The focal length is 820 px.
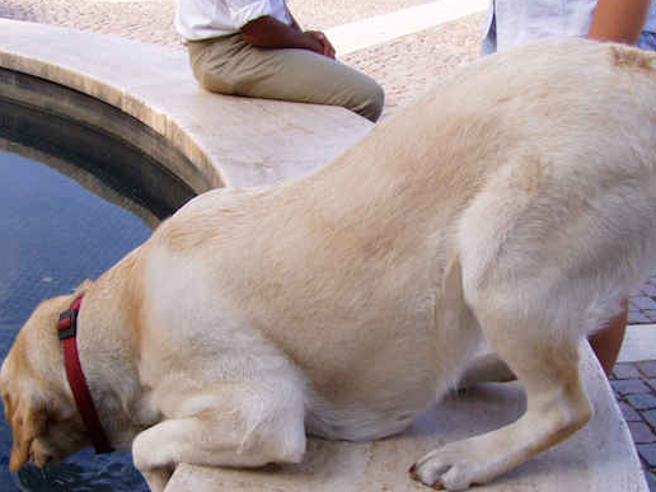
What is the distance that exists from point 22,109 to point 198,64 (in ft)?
6.41

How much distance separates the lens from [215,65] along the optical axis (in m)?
6.10

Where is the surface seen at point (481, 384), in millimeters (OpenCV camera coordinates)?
(563, 510, 2997)

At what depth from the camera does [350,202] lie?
94.7 inches

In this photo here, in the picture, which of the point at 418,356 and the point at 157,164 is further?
the point at 157,164

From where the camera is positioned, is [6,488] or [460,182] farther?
[6,488]

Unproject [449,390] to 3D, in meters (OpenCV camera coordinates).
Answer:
(0.43, 0.51, 2.87)

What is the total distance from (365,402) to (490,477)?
1.47 feet

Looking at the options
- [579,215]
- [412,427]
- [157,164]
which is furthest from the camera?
[157,164]

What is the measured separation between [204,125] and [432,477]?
3.64 metres

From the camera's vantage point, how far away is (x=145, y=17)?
10.2 m

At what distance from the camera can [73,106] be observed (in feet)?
22.6

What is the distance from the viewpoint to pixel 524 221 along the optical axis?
2223 millimetres

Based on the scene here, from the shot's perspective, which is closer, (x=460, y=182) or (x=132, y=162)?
(x=460, y=182)

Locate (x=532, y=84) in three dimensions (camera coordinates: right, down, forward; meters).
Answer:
(0.57, -0.45, 2.32)

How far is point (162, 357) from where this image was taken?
2539mm

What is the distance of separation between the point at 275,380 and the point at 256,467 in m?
0.28

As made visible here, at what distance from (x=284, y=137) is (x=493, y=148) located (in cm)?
315

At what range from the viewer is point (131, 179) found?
601 centimetres

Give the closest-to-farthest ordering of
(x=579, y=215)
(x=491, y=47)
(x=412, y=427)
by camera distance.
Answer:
(x=579, y=215) → (x=412, y=427) → (x=491, y=47)

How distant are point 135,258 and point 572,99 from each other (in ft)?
4.73

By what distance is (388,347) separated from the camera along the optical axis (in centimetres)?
248

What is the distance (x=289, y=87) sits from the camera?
6093 millimetres
